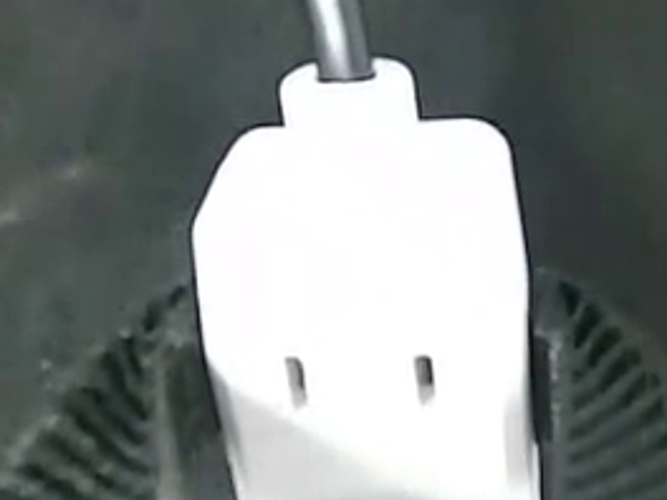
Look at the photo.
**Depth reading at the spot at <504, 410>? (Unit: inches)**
Around 4.8 inches.

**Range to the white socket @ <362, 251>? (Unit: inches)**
Around 4.6 inches.

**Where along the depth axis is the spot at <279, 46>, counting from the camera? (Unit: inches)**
Around 6.3 inches.

